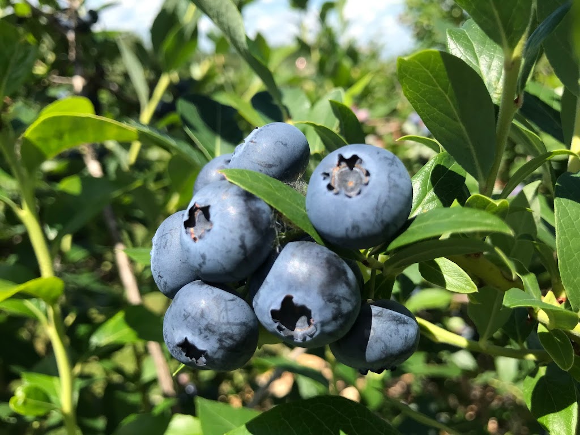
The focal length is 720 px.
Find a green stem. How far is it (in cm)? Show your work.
Location: (505, 113)
Edge pixels: (489, 195), (523, 38)
Span in pixels = sqrt((523 - 489)**2 + (195 - 38)**2) = 161 px
Physical span ~ 2.7 cm
Depth = focal length * physical span / span in pixels = 720 * 2.7 / 161 = 12.1 cm
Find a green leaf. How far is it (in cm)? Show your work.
Location: (452, 106)
Edge pixels: (417, 53), (490, 168)
Span in pixels = sqrt((490 - 417)**2 + (168 - 53)**2) = 136 px
Physical span ~ 2.3 cm
Depth = focal length * physical span / span in pixels = 720 * 2.3 / 136 = 12.2 cm
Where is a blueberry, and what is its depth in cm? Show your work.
Location: (308, 295)
Edge pixels: (294, 344), (322, 246)
Span in pixels = sqrt((322 - 294)**2 + (344 - 246)**2) = 102 px
Physical span ~ 1.6 cm
Depth = focal length * physical span / span in pixels = 720 * 1.6 / 102 = 11.3 cm
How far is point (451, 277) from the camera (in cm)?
12.4
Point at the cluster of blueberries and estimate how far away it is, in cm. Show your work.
Location: (285, 266)
Edge pixels: (167, 310), (408, 213)
Span in pixels = sqrt((408 - 167)**2 + (310 - 213)**2) = 260 px
Physical span ~ 4.1 cm
Depth = focal length * physical span / span in pixels = 720 * 4.1 / 260 = 11.4 cm
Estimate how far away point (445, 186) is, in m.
0.127
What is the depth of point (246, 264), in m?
0.115
